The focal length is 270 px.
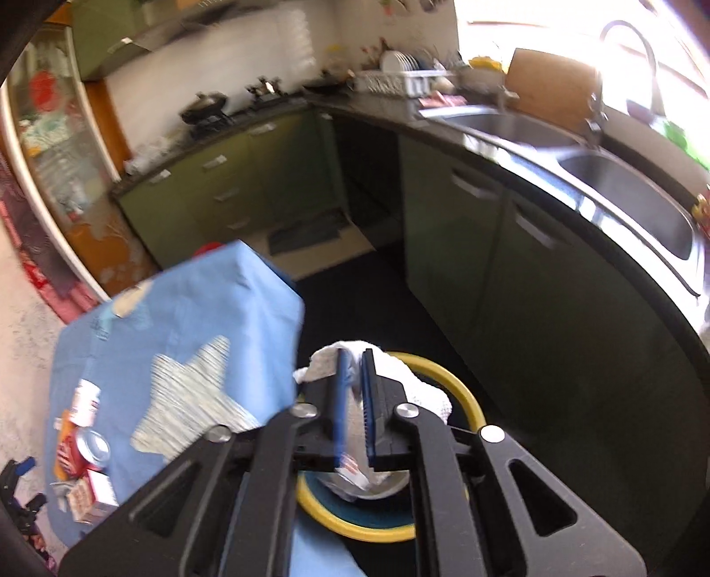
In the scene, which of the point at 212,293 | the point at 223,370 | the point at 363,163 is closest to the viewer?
the point at 223,370

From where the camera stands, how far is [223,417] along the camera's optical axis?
0.263m

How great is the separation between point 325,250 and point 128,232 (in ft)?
4.080

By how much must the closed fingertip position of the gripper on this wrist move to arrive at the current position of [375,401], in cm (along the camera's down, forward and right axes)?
(-0.1, -4.6, 0.7)

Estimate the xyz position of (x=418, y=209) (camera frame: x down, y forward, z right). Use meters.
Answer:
(-0.248, 0.785, 0.200)

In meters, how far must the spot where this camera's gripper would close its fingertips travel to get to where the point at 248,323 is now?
0.266

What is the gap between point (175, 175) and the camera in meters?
1.195

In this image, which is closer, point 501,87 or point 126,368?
point 126,368

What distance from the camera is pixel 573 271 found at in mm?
339

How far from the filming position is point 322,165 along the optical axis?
5.009 ft

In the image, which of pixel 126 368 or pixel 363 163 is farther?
pixel 363 163

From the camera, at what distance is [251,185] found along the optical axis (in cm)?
143.8

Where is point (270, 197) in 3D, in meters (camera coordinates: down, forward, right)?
(-0.569, 1.536, -0.496)

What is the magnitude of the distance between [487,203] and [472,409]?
40.6cm

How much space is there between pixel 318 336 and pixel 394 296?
0.376m

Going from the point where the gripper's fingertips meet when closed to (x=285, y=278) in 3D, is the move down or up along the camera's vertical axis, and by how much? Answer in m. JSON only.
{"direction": "up", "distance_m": 0.060}

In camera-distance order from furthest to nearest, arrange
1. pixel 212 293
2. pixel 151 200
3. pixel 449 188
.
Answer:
pixel 151 200 > pixel 449 188 > pixel 212 293

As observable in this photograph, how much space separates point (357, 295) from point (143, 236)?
1.372 m

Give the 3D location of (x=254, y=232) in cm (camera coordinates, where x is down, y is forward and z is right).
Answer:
(-37.6, 165.5, -62.4)

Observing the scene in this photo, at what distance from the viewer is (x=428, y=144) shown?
0.574 meters

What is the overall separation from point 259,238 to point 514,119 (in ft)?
5.152

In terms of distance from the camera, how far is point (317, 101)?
1169 millimetres

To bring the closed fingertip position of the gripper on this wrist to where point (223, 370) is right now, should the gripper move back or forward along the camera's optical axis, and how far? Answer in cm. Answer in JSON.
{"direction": "forward", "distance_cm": 17.6}

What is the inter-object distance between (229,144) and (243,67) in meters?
0.727

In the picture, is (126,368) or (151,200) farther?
(151,200)

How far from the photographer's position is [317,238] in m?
1.631

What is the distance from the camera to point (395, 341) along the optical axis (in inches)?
41.69
